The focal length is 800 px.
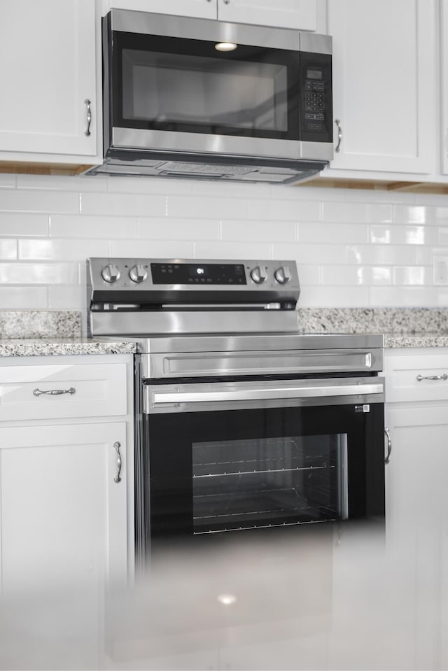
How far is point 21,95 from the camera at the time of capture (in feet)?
8.28

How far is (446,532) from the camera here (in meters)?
2.64

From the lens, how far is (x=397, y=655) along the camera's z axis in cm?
114

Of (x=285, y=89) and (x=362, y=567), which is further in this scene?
(x=285, y=89)

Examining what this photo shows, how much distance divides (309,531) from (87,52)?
1.69m

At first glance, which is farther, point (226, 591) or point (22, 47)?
point (22, 47)

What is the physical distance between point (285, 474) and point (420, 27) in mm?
1728

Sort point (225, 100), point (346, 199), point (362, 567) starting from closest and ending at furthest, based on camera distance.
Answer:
point (362, 567) < point (225, 100) < point (346, 199)

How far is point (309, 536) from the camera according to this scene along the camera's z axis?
2451 mm

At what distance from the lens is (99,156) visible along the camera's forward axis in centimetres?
262

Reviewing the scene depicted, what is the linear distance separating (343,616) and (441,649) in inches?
10.8

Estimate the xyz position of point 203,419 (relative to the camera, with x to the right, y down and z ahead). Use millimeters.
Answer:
(-61, 250, 2369)

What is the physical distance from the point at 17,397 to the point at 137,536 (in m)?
0.56

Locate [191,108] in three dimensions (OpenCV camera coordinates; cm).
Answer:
(-11, -77, 269)

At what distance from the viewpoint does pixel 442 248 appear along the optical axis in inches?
134

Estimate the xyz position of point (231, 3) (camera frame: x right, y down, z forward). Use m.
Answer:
(0.03, -1.14, 2.72)

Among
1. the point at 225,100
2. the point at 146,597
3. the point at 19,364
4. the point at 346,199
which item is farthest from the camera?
the point at 346,199

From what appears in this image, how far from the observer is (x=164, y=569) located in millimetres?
2279

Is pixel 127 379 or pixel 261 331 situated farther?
pixel 261 331

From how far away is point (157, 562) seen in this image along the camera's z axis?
2.28 m

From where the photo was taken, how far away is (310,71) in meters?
2.79

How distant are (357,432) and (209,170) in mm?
1099

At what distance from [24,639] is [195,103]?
6.22 ft
